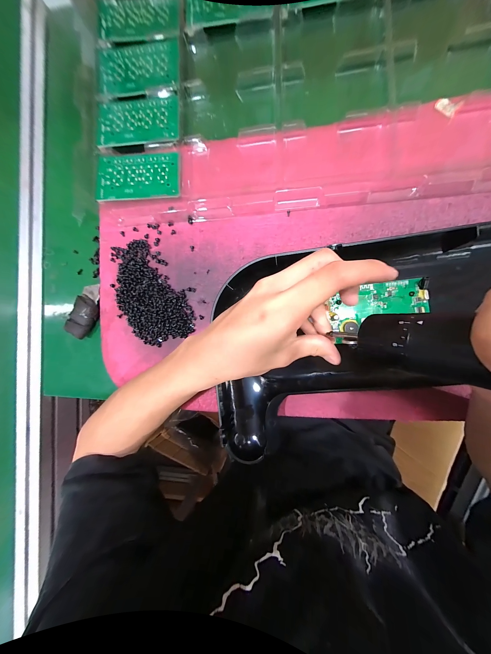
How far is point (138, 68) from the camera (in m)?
0.266
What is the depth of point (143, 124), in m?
0.257
